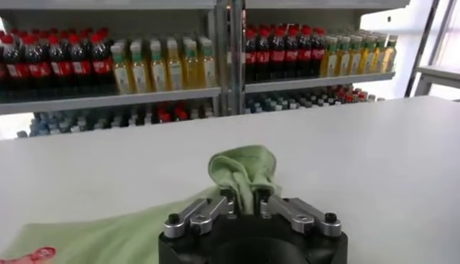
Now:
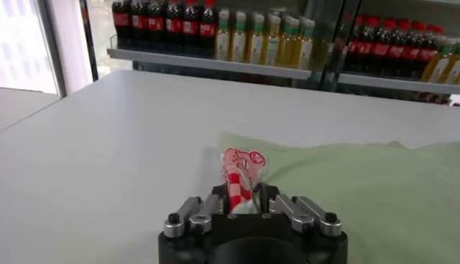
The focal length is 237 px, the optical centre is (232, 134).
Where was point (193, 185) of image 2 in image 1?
out of view
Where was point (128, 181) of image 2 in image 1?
out of view
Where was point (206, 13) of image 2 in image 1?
[96, 50]
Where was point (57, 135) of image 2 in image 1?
out of view
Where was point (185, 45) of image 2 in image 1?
[82, 86]
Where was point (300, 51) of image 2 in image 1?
[205, 70]
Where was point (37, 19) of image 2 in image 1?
out of view
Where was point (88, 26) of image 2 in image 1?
out of view
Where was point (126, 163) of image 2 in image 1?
out of view
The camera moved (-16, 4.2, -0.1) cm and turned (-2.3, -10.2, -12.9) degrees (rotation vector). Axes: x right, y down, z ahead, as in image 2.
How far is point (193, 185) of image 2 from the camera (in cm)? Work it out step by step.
Match in image 1: out of view, so can't triangulate
Estimated depth ≈ 23.6 cm
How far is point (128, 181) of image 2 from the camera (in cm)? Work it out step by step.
Match in image 1: out of view, so can't triangulate
Estimated depth ≈ 22.6 cm
